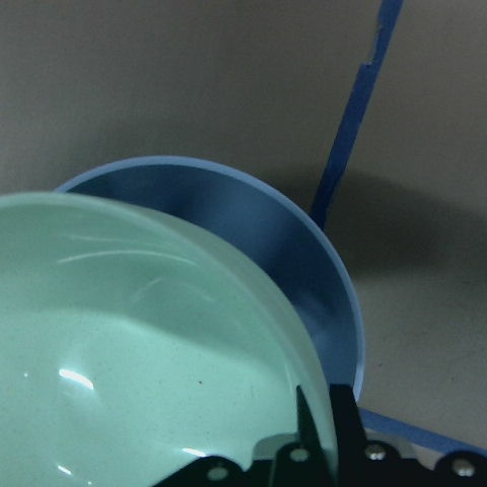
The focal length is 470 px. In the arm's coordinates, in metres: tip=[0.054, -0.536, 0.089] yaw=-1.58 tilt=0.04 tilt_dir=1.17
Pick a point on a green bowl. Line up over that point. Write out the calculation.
Green bowl: pixel (129, 349)
Spot straight below the gripper: (319, 361)
Offset right in the image ≈ -0.080 m
Offset up in the image ≈ 0.012 m
Image right, in the arm's axes = (cos(yaw), sin(yaw)) = (cos(-1.58), sin(-1.58)) = (-0.009, -1.000)
Image up, in the arm's axes = (-sin(yaw), cos(yaw)) = (1.000, -0.009)
Move = offset right × image right + offset up × image up = -0.080 × (-0.009, -1.000) + 0.012 × (1.000, -0.009) = (0.013, 0.080) m
Goal = tip + move = (0.054, -0.536) + (0.013, 0.080) = (0.067, -0.456) m
Length of the move = √(0.013² + 0.080²) = 0.081 m
Lined up before the move (within 0.02 m)? 0.081 ≥ 0.02, so no
